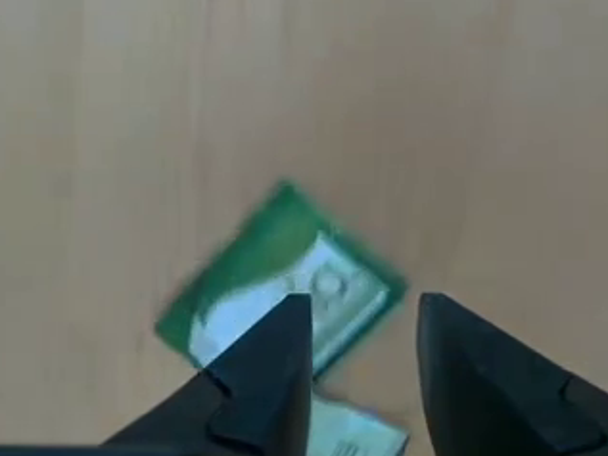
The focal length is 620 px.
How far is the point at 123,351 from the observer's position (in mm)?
153

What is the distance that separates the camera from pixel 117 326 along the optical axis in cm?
15.1

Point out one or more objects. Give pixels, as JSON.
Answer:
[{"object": "darker green sachet", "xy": [282, 288]}]

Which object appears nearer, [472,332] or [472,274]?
[472,332]

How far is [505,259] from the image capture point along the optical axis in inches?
5.68

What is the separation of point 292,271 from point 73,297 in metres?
0.054

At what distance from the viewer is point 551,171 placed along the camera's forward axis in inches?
5.49

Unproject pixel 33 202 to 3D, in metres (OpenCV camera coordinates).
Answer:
(-0.064, -0.006, 0.144)

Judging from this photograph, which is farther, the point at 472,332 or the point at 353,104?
the point at 353,104

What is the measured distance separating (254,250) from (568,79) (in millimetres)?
79

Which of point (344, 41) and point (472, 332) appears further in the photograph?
point (344, 41)

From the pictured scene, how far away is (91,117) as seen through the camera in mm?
139

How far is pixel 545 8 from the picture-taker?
13.1 cm

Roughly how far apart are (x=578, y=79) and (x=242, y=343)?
0.319 ft

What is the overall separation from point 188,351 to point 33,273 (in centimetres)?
4.2

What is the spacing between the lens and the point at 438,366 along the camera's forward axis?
88 mm

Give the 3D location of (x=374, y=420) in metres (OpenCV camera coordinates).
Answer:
(0.017, 0.047, 0.154)

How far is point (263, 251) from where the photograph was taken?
0.145m
